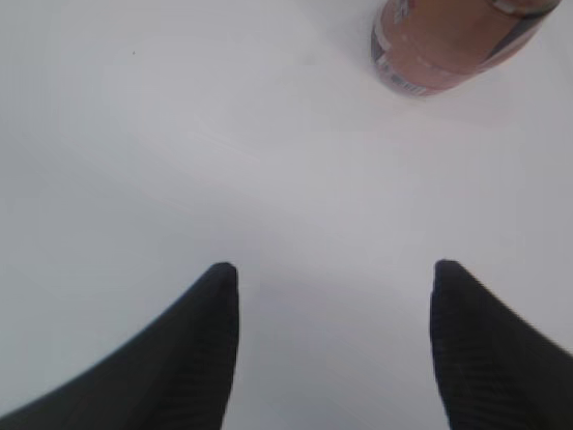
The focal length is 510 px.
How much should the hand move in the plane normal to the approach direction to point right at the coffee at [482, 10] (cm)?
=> Move 5.2 centimetres right and 5.9 centimetres up.
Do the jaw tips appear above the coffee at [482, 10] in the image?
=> No.
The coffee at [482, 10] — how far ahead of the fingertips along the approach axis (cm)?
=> Close to 8.8 centimetres.
